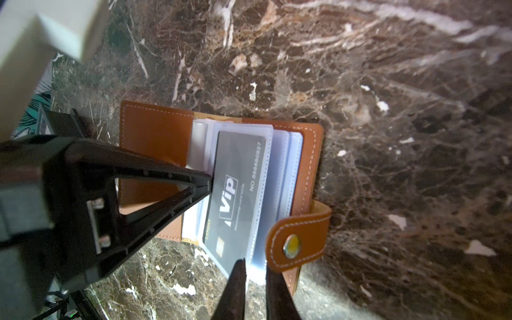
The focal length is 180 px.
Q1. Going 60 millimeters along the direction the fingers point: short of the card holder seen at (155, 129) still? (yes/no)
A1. Yes.

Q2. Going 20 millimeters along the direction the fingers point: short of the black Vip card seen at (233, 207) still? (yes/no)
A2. Yes.

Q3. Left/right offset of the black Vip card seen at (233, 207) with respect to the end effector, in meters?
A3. 0.012 meters left.

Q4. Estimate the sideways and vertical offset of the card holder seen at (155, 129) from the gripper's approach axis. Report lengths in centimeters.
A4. 7.4 centimeters left / 4.9 centimeters up.

